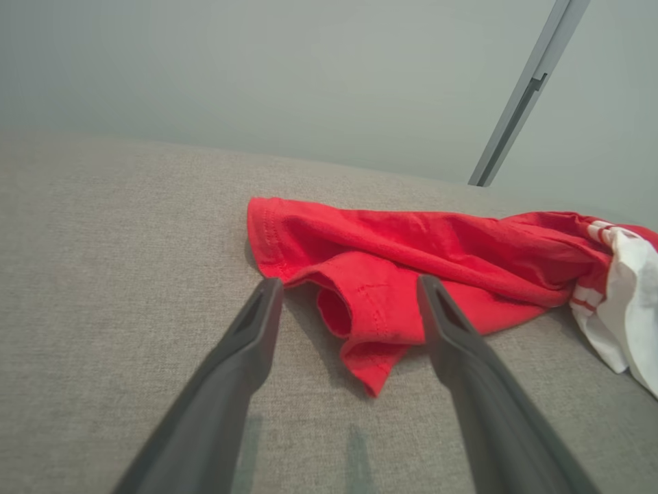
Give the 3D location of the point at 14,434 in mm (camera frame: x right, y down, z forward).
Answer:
(-118, 71, 130)

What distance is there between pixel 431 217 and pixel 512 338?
9.5 cm

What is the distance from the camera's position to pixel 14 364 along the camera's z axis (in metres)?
0.15

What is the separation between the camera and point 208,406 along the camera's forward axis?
6.6 centimetres

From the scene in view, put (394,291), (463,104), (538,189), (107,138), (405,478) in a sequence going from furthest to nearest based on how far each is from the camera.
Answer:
(538,189) > (463,104) > (107,138) > (394,291) > (405,478)

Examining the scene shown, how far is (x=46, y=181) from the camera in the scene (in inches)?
9.91

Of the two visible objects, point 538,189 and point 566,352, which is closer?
point 566,352

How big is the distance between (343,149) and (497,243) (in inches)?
19.42

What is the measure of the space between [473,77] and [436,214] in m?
0.53

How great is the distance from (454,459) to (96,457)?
0.15 m

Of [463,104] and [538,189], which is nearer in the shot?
[463,104]

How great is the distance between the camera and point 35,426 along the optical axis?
0.440 ft

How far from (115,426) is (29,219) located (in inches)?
6.04

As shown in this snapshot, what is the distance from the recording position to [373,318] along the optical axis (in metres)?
0.15

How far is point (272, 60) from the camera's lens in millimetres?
544

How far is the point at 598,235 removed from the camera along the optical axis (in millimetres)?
221

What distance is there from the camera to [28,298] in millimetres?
173

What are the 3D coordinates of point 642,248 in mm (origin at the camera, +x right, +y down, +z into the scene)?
(208, 1, 206)

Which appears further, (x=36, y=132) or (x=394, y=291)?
(x=36, y=132)

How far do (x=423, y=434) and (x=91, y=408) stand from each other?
0.14 m

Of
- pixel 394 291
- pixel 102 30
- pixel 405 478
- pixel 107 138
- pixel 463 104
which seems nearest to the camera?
pixel 405 478

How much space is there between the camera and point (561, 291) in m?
0.23

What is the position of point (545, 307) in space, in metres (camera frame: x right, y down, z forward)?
(0.156, 0.044, 0.234)
